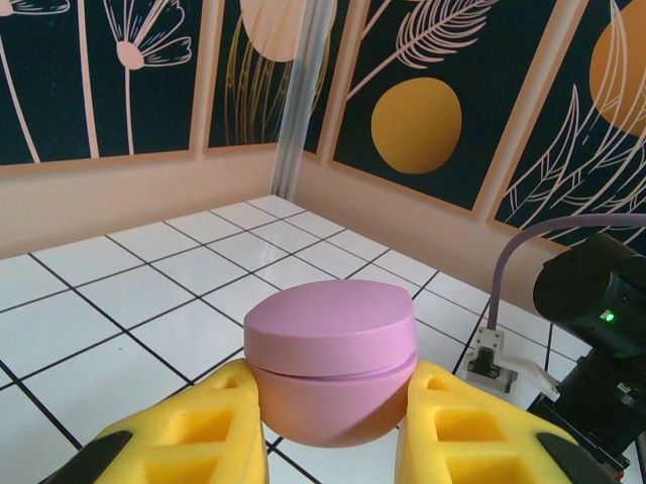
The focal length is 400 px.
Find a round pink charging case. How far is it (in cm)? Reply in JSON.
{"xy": [330, 345], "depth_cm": 7.4}
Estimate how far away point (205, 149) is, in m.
0.70
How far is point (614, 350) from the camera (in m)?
0.26
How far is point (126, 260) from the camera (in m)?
0.53
